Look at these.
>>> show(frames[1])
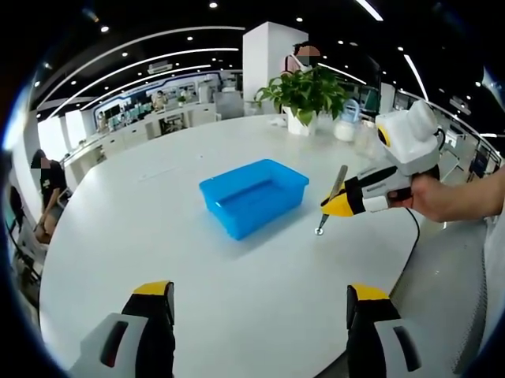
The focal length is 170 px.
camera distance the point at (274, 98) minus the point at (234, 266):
40 cm
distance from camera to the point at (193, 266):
22 cm
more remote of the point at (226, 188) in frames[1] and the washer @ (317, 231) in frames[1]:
the point at (226, 188) in frames[1]
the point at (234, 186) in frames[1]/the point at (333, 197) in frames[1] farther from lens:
the point at (234, 186) in frames[1]
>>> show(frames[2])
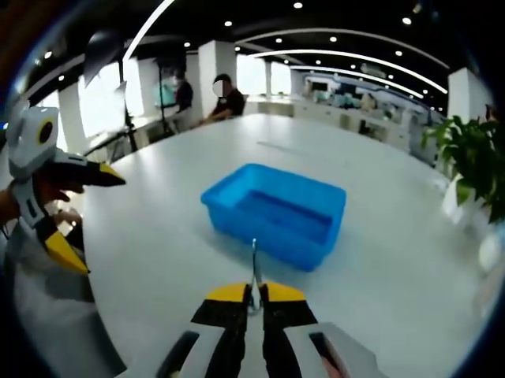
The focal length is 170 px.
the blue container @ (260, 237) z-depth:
19 cm
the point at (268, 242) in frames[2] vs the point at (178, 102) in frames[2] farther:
the point at (178, 102) in frames[2]
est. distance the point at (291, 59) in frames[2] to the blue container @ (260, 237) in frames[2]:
584 cm
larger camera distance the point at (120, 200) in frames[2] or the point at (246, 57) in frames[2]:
the point at (246, 57) in frames[2]
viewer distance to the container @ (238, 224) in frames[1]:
23 cm
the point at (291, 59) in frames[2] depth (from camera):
375 cm
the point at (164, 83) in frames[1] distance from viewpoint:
352 cm
